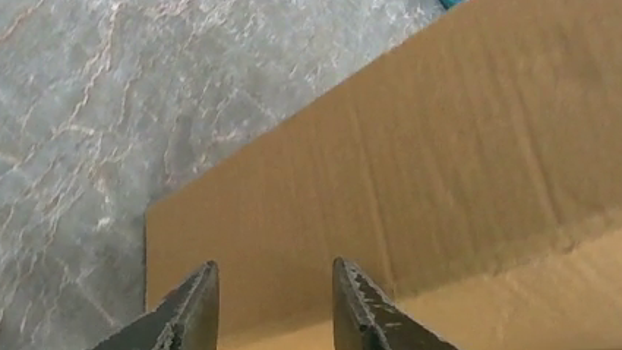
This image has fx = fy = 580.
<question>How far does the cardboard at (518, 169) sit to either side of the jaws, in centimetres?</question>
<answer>right: 5.1</answer>
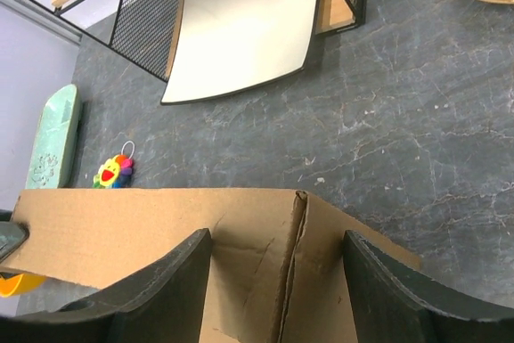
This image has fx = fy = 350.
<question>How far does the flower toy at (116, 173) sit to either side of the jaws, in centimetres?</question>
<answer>left: 23.9</answer>
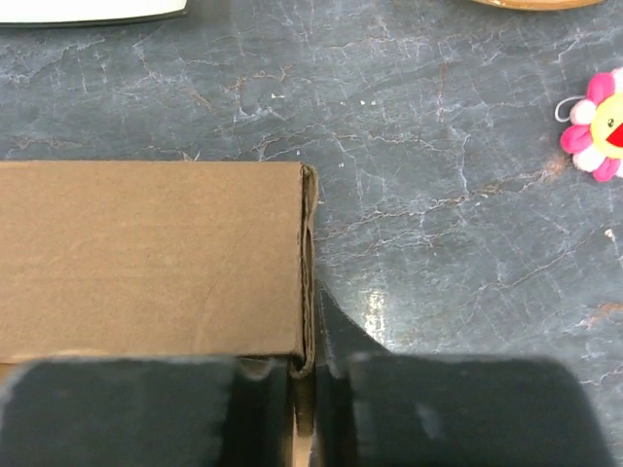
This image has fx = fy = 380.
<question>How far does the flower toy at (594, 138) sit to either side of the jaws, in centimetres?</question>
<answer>right: 18.0</answer>
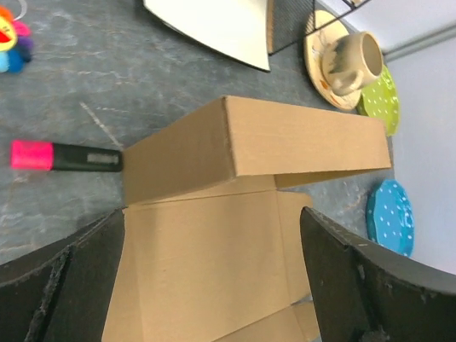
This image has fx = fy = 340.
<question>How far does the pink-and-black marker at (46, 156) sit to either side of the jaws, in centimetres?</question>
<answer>left: 15.6</answer>
